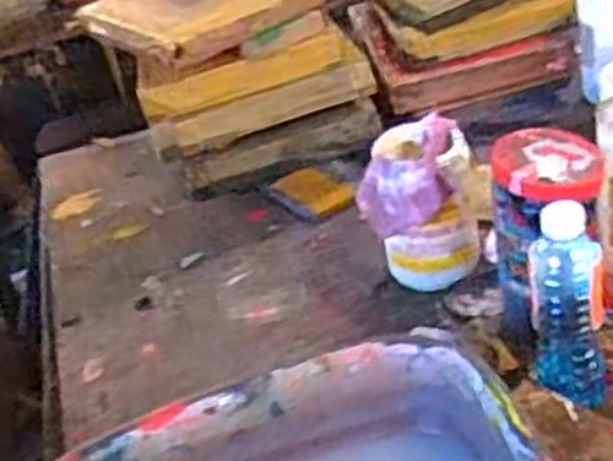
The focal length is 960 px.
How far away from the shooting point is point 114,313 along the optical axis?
1057 millimetres

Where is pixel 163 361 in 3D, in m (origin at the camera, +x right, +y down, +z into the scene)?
(-0.137, 0.127, 0.967)

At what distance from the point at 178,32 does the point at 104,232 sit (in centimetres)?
27.1

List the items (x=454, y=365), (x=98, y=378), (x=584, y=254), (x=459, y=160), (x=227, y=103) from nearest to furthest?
(x=454, y=365)
(x=584, y=254)
(x=459, y=160)
(x=98, y=378)
(x=227, y=103)

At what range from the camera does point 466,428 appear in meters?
0.661

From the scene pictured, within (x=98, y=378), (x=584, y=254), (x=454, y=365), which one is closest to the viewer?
(x=454, y=365)

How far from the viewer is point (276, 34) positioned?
3.804ft

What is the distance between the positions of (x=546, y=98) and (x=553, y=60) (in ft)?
0.174

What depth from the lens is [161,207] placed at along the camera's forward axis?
1.246 m

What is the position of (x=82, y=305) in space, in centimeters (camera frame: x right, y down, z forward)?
(-23.8, 8.1, 107.7)

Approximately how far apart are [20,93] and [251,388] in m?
1.386

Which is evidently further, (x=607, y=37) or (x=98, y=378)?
(x=607, y=37)

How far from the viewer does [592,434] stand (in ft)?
2.365

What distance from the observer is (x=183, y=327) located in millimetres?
1004

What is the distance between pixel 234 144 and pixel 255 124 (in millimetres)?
36

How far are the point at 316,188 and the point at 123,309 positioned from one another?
1.245ft

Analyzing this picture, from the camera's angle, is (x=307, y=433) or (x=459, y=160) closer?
(x=307, y=433)

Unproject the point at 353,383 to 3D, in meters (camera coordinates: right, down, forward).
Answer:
(0.033, 0.106, 0.673)

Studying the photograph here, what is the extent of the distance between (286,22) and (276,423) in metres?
0.609

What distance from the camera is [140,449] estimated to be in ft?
2.160

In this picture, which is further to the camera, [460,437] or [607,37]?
[607,37]

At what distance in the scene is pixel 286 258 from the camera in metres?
1.066

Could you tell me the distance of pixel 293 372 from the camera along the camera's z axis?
67.1 centimetres
